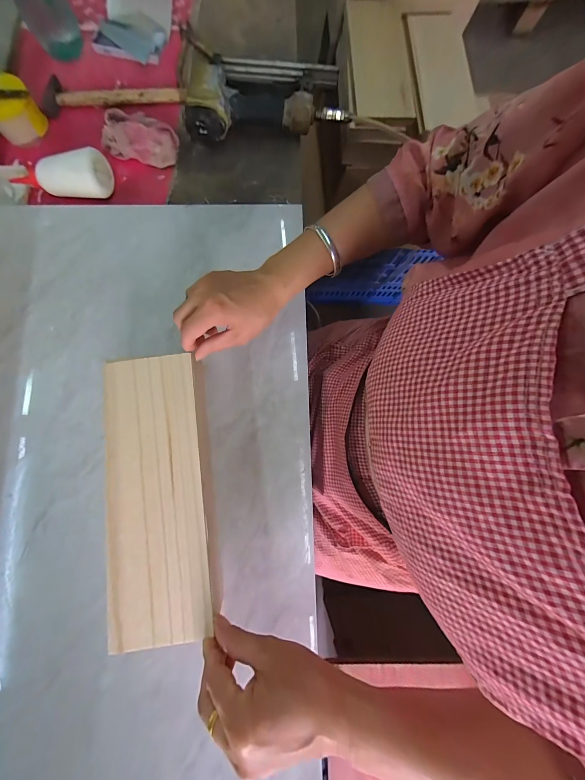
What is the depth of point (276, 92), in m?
0.460
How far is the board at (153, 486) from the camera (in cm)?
31.4
